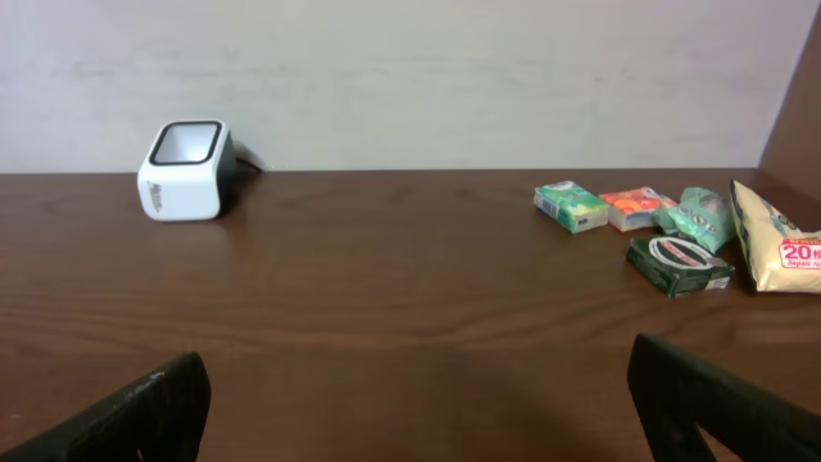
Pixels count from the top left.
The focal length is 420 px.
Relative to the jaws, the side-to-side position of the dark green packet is 24.7 centimeters to the right.
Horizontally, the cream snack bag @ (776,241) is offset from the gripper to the right.
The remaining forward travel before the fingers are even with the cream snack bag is 26.3 centimeters.
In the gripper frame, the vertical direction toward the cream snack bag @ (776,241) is down.
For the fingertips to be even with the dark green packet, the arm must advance 26.0 centimeters.
